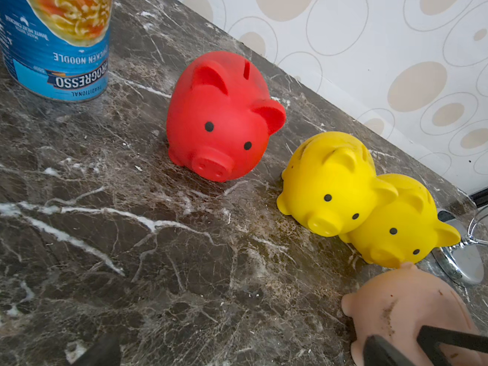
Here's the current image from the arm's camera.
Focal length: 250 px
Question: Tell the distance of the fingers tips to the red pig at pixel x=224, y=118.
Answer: Close to 0.160 m.

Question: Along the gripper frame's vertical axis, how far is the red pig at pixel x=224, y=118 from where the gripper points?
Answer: Shift 0.058 m up.

